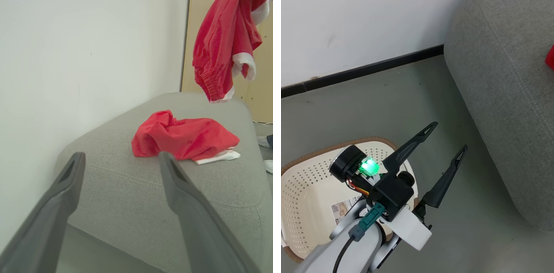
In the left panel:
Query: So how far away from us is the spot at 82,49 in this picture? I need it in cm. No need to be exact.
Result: 56 cm.
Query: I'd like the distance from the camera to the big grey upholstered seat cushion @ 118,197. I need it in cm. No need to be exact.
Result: 40 cm.
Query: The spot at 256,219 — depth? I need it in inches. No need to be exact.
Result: 13 in.
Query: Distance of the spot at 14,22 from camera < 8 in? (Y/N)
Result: N.
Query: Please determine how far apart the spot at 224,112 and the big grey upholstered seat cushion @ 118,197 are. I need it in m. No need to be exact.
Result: 0.65 m.
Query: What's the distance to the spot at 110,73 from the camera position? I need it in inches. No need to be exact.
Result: 28 in.
